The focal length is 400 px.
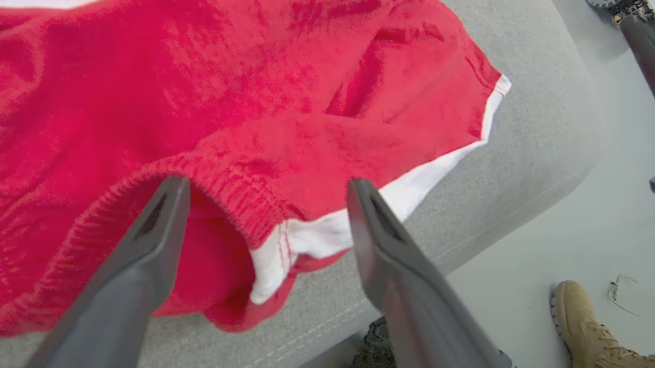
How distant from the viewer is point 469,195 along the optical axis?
0.312 meters

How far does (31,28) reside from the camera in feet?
0.346

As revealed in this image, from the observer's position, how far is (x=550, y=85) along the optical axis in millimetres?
458

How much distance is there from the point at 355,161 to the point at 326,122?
0.94 inches

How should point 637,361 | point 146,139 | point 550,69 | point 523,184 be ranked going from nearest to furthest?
point 146,139
point 523,184
point 550,69
point 637,361

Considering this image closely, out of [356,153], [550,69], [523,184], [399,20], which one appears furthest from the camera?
[550,69]

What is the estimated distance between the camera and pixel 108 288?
66 millimetres

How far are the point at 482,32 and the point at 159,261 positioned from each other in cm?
37.8

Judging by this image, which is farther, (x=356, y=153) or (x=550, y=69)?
(x=550, y=69)

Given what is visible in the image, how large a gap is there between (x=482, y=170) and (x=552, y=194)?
149mm

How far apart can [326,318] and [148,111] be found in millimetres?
132

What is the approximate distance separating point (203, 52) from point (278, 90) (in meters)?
0.036

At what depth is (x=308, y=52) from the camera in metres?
0.176

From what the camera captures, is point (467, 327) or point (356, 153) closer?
point (467, 327)

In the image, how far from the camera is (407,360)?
74mm

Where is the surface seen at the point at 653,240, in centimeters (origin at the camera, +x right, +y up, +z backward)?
(113.0, -19.7, -156.1)

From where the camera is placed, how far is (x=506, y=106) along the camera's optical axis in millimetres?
370

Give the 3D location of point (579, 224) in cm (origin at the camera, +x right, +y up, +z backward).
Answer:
(69.9, -11.2, -123.8)

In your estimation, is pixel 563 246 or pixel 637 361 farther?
pixel 563 246

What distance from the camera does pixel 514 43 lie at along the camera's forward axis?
420 millimetres

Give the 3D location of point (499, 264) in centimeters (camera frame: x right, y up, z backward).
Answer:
(36.0, -17.0, -92.1)

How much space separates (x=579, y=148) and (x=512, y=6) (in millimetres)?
174

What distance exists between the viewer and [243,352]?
0.170 m
